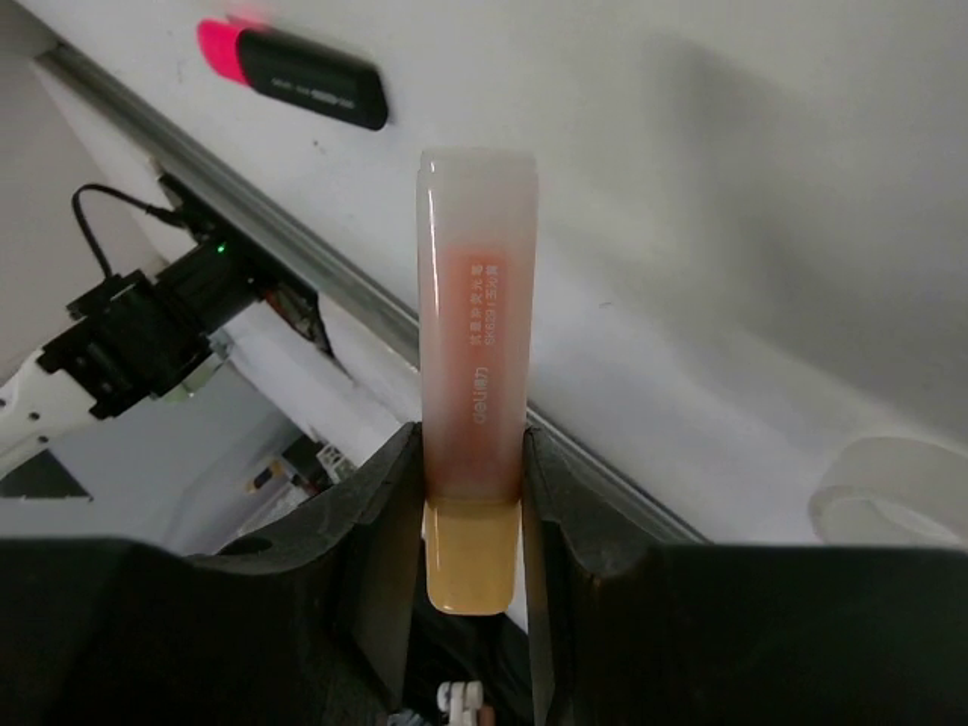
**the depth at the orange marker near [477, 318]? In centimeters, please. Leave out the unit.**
11.7

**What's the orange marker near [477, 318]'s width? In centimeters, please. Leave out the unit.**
2.2

